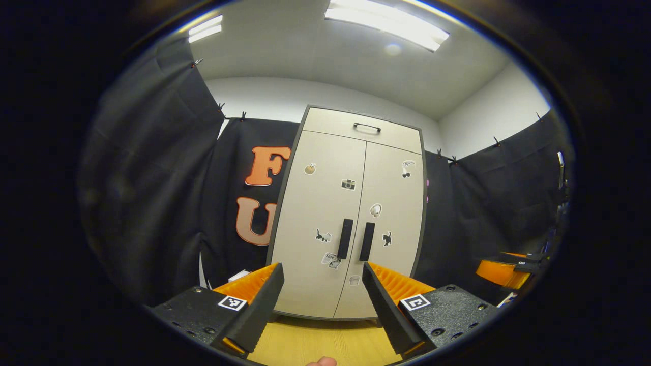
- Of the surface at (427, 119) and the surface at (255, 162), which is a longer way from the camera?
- the surface at (427, 119)
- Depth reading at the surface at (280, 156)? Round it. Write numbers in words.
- forty-one inches
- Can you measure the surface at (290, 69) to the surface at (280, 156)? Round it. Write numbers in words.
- seventy-six inches
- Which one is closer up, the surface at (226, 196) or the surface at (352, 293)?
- the surface at (352, 293)
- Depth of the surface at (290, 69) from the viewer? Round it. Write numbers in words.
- seventy-one inches
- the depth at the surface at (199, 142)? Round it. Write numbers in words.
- thirty-one inches
